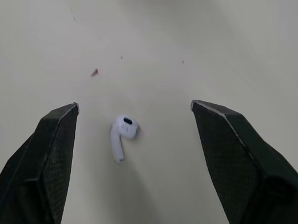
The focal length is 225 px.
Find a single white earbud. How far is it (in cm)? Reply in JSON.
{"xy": [125, 128], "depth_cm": 13.1}
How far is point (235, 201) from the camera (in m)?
0.067
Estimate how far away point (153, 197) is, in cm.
12.6
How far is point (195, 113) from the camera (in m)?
0.102
